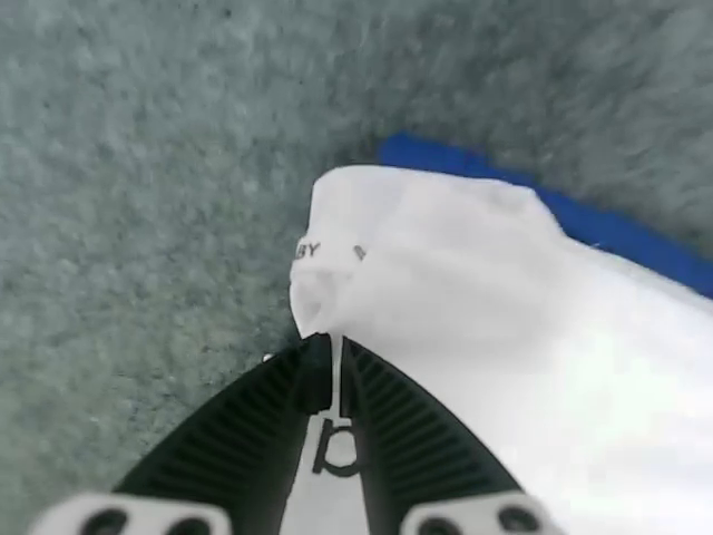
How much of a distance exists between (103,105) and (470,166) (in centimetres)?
10.1

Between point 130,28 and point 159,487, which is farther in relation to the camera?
point 130,28

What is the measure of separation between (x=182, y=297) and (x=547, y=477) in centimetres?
11.7

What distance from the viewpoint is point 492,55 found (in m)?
0.138

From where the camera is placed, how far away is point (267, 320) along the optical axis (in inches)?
5.71

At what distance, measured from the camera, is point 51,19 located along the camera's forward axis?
127 mm

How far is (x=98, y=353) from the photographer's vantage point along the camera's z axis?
0.478 ft

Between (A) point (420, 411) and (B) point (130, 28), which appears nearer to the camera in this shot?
(A) point (420, 411)

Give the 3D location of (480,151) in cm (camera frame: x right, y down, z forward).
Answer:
(3.6, -3.2, 14.3)

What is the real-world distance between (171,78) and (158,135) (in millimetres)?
15

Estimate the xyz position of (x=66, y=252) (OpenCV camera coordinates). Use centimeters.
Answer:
(-8.0, -0.3, 14.1)

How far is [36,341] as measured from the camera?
144 millimetres

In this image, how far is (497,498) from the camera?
0.245 ft

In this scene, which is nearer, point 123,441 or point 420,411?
point 420,411

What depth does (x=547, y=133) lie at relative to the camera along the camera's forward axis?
0.143 meters

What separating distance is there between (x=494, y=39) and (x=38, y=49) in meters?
0.120

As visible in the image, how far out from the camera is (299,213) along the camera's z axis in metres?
0.143

